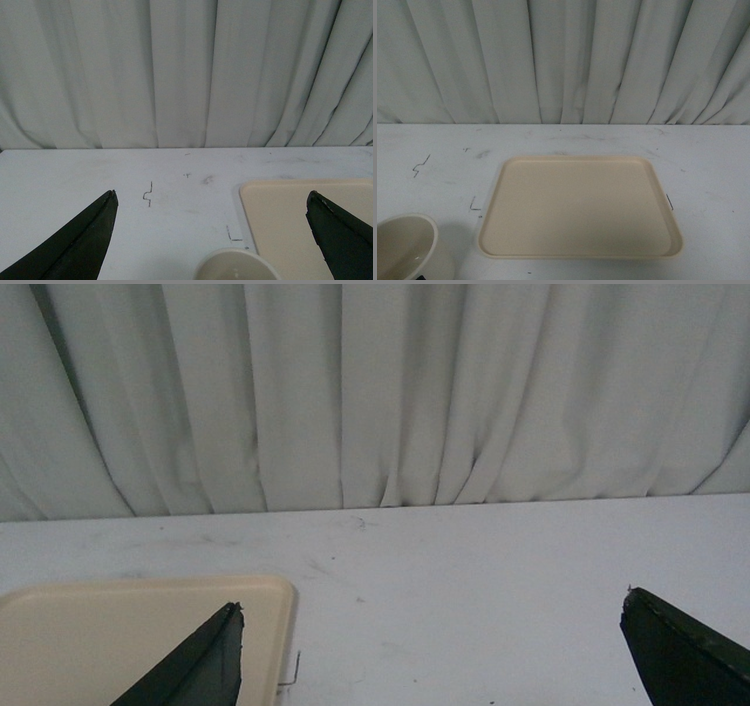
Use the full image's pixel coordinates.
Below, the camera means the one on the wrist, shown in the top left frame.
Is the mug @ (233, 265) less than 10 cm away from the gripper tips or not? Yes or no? No.
